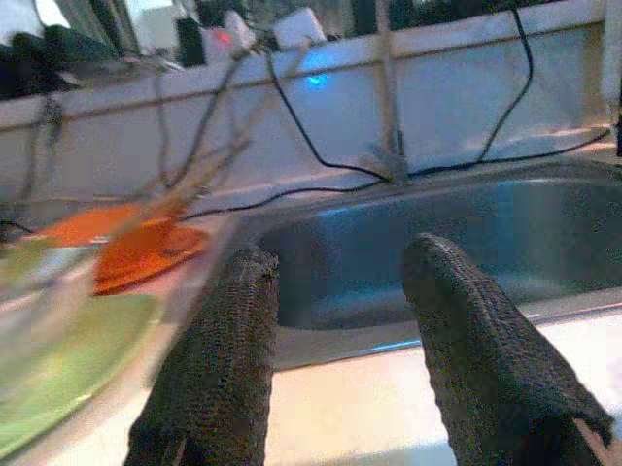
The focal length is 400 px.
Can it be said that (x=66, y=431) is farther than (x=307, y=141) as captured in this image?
No

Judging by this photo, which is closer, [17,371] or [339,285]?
[17,371]

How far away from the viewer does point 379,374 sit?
209 mm

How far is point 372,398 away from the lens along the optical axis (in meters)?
0.19

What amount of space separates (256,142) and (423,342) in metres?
0.58

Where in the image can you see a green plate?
(69, 358)

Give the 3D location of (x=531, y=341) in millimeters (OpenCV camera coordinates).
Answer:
(34, 17, 61)

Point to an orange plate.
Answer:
[136,248]

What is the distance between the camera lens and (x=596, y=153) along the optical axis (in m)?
0.60

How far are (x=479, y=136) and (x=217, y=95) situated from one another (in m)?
0.44

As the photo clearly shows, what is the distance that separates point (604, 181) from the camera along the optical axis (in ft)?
1.62

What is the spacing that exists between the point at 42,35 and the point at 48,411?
2.173ft

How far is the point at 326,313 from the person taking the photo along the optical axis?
1.930ft

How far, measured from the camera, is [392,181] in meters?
0.63

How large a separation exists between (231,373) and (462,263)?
0.160 feet

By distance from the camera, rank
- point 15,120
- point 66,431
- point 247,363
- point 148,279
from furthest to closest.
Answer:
point 15,120 → point 148,279 → point 66,431 → point 247,363

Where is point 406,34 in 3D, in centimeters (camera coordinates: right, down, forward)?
(13.8, -29.9, 58.1)

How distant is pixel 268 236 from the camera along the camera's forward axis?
535 millimetres

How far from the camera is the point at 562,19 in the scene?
586 millimetres
